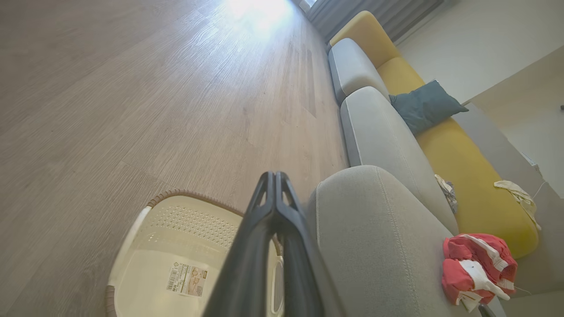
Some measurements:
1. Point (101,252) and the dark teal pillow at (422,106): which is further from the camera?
the dark teal pillow at (422,106)
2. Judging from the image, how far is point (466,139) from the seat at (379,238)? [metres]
1.45 m
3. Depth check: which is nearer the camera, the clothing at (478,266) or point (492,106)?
the clothing at (478,266)
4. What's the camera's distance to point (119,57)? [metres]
0.63 m
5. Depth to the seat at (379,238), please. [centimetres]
52 cm
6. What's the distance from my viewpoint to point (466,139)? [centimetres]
146 cm
